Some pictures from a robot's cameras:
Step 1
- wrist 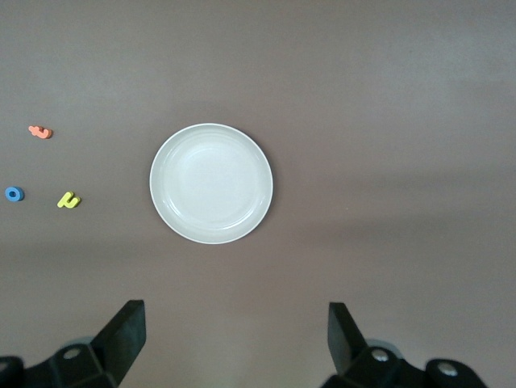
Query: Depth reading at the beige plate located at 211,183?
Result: 0.520 m
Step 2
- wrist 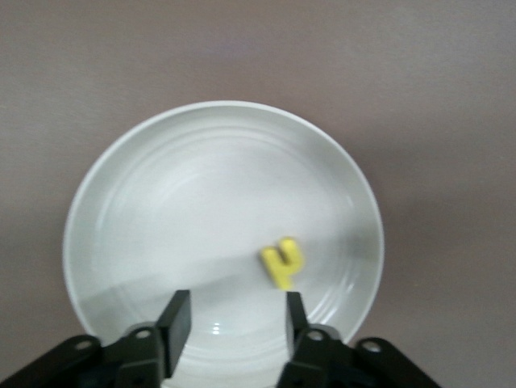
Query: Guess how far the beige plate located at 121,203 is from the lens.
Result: 0.195 m
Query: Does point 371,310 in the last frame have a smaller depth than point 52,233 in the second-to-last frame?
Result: yes
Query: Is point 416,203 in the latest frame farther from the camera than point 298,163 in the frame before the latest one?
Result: no
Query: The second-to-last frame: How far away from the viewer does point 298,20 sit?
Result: 0.465 m
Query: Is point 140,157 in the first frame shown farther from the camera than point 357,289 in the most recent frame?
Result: yes
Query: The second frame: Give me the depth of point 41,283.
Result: 0.211 m
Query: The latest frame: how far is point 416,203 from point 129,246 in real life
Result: 0.202 m
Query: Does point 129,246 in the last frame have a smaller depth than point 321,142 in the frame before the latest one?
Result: yes
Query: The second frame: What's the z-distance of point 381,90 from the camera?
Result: 0.207 m
